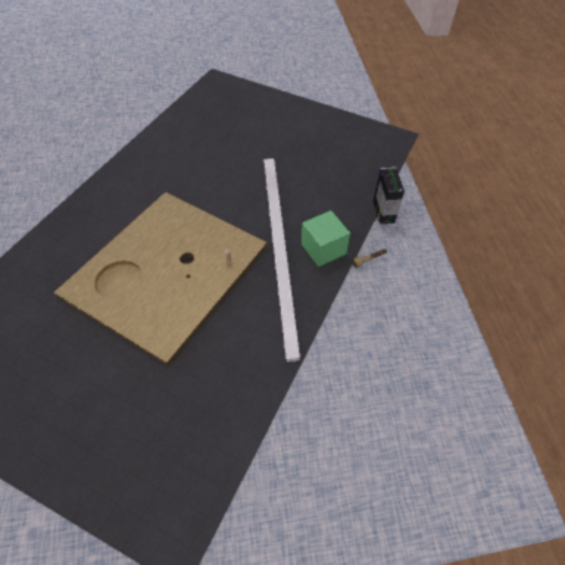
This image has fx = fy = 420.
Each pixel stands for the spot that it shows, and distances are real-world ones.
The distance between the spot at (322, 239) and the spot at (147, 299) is 18.3cm.
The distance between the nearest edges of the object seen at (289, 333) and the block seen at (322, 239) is 1.9cm.
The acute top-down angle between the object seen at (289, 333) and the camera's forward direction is 4°.
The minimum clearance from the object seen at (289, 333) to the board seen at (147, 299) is 0.7cm.
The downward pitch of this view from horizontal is 57°.
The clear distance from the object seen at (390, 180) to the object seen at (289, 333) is 11.3cm.
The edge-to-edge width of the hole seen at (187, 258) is 1.5cm.
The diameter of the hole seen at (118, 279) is 4.6cm.
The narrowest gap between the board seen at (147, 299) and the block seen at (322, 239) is 3.8cm.
